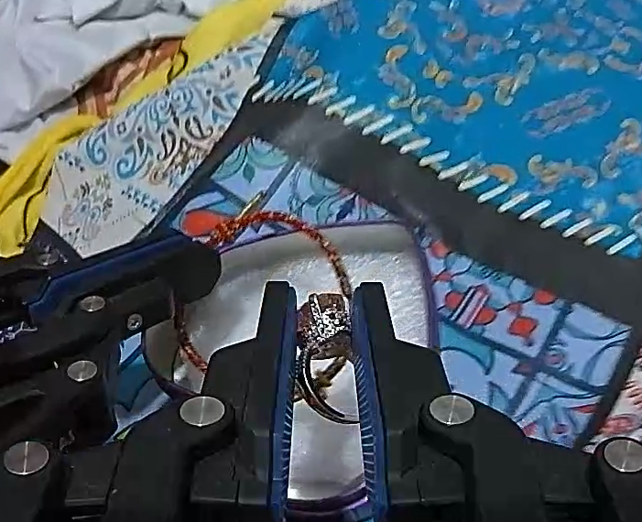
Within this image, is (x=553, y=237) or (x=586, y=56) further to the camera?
(x=586, y=56)

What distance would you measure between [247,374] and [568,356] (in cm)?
13.9

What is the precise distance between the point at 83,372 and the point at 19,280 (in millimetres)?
56

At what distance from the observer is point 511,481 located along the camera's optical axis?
6.8cm

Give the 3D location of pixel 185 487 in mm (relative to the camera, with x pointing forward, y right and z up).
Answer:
(69, -17, -30)

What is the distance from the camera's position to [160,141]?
1.020 ft

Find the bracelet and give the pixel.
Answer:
(323,240)

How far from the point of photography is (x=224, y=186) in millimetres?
252

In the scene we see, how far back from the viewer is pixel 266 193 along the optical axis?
24.8 cm

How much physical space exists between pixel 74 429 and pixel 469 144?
0.663ft

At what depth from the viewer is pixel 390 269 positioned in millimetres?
189

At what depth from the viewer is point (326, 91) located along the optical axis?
259 millimetres

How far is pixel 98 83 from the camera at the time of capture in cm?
60.1

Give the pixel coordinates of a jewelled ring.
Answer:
(325, 322)

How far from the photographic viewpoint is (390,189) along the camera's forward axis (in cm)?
24.0

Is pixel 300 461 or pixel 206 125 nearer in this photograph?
pixel 300 461

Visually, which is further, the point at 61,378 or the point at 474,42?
the point at 474,42

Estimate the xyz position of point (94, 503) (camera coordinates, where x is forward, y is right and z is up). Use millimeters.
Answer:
(69, -30, -34)

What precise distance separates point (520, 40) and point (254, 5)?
0.238 meters
